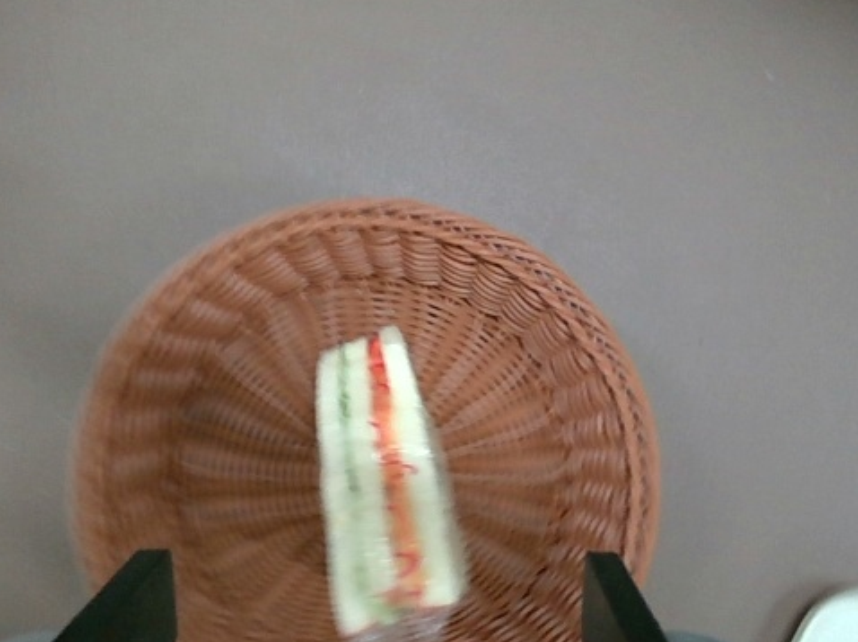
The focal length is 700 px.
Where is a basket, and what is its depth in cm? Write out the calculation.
Location: (198, 458)
Edges: (74, 481), (657, 481)
Apparent span = 657 − 74 = 583 px
True span ≈ 29.0 cm
Depth = focal length × true span ÷ apparent span = 700 × 29.0 ÷ 583 = 34.8 cm
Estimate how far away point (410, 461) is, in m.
0.30
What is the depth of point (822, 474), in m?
0.41
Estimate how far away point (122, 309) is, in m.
0.39
